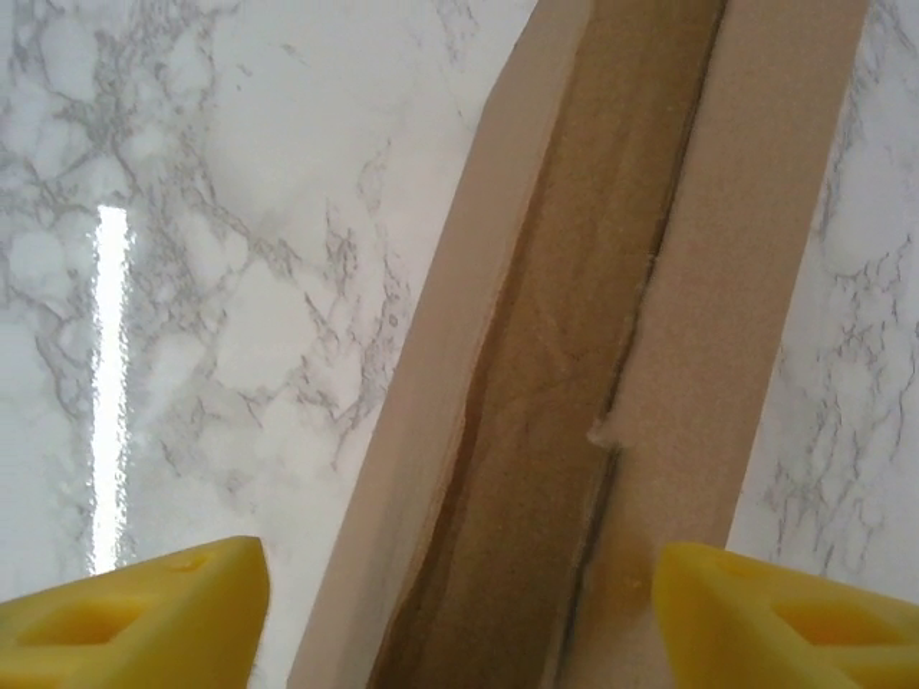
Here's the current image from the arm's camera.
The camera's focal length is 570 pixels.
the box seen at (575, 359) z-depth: 0.102m
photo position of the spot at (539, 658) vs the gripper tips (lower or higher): lower
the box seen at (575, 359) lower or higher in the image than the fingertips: higher
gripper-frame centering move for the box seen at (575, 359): 0.020m to the right; 0.027m up
